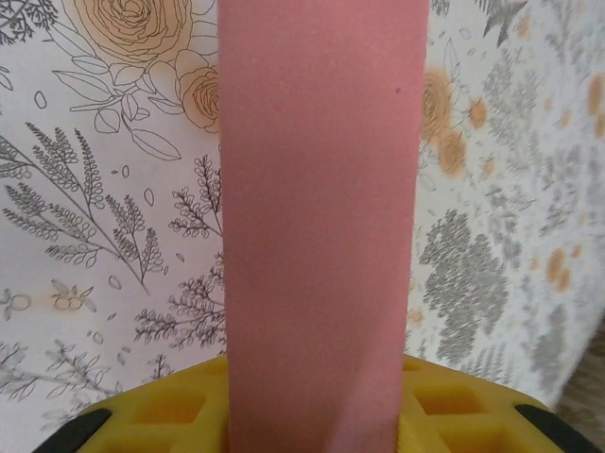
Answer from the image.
Out of pixel (136, 366) and the paper box near (317, 189), closest to the camera is the paper box near (317, 189).
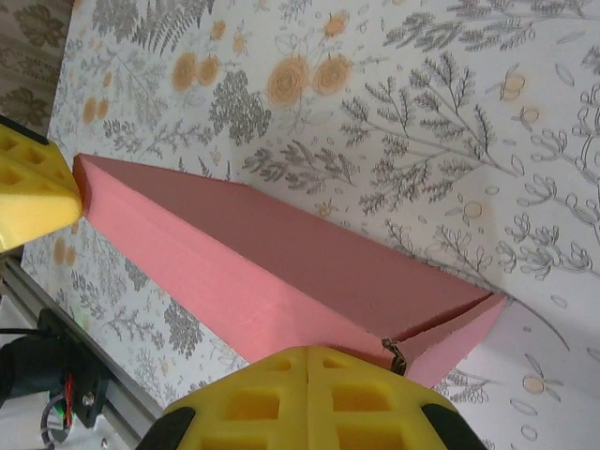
Out of pixel (382, 406) and the box near (282, 254), closest to the camera is pixel (382, 406).
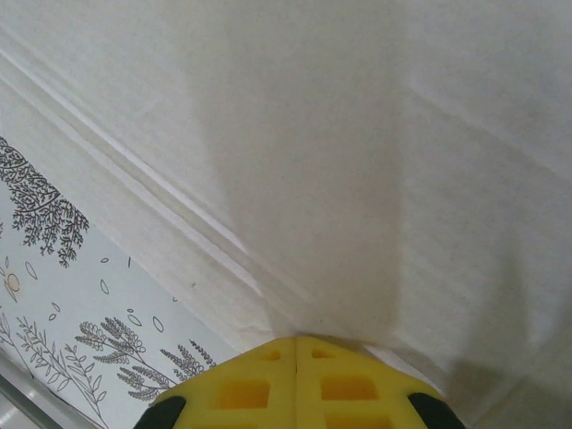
Out of pixel (371, 84) and pixel (150, 135), closest to the camera is pixel (371, 84).
